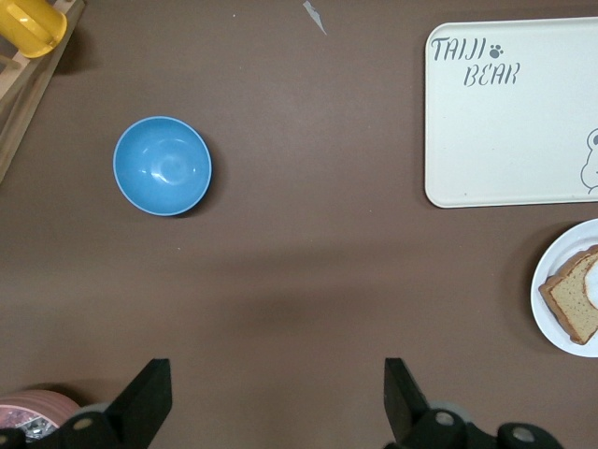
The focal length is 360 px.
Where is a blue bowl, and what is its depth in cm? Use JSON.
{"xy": [163, 164], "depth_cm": 53.1}
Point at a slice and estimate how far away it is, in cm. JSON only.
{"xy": [563, 292], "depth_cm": 54.1}
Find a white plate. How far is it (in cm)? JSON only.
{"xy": [580, 238], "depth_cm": 55.1}
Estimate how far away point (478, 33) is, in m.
0.524
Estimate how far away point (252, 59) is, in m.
0.524
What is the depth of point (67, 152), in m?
0.537
